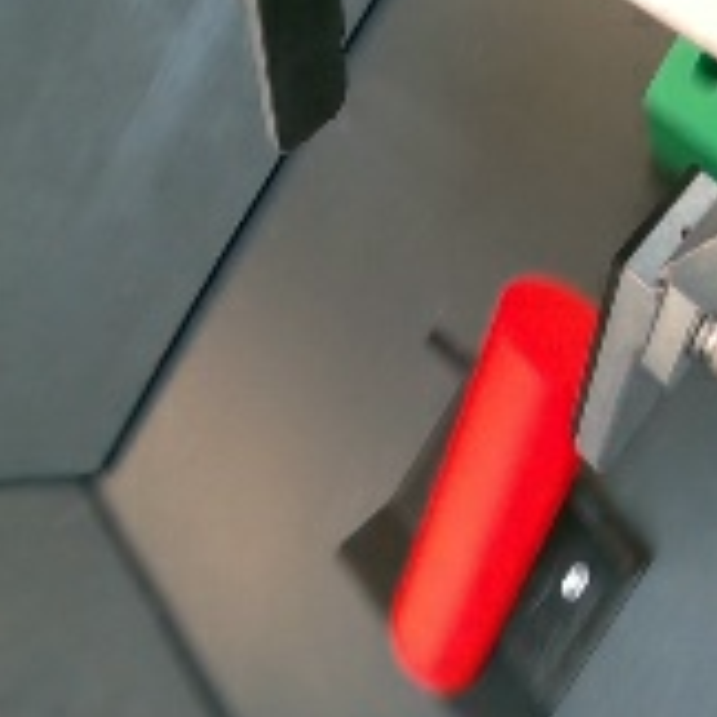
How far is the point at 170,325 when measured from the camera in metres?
0.468

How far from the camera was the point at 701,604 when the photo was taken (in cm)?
31.8

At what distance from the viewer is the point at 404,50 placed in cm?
42.8

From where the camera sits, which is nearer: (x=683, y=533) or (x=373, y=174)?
(x=683, y=533)

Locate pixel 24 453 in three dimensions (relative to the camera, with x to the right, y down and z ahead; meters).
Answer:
(-0.224, 0.048, 0.477)

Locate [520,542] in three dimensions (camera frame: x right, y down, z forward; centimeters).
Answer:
(6.5, 5.5, 27.2)

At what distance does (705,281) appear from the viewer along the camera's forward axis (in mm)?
107

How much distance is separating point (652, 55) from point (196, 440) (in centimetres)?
32.5

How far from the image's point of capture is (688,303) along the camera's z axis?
4.24 inches

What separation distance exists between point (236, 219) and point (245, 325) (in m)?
0.052

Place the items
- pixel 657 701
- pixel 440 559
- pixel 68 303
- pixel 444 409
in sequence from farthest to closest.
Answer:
pixel 68 303, pixel 444 409, pixel 657 701, pixel 440 559

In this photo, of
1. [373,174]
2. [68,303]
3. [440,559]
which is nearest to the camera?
[440,559]

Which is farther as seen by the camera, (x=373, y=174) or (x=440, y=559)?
(x=373, y=174)

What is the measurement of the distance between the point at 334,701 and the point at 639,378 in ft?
1.037

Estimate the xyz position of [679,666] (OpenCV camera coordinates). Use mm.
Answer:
(155, 111, 319)

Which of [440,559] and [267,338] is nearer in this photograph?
[440,559]

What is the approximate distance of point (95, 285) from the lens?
456 mm

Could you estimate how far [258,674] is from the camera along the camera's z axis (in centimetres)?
41.9

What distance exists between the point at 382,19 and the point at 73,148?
20.0cm

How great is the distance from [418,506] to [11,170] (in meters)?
0.290

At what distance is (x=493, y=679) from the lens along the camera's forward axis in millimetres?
340

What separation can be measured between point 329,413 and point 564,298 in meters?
0.187

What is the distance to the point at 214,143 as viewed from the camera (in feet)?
1.454
